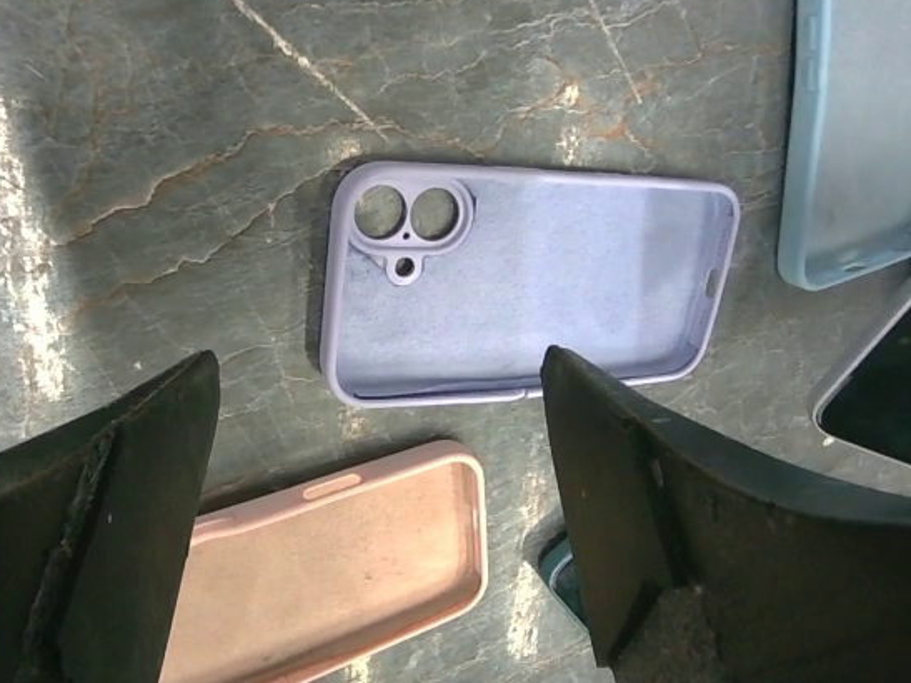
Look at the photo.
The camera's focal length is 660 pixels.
On a centred gripper, which side is a bumper pad against the light blue case at (846,209) least needed, right or left?
left
Which way does the light blue case at (846,209) travel if it's shoved inward, toward the photo's middle, left or right?
left
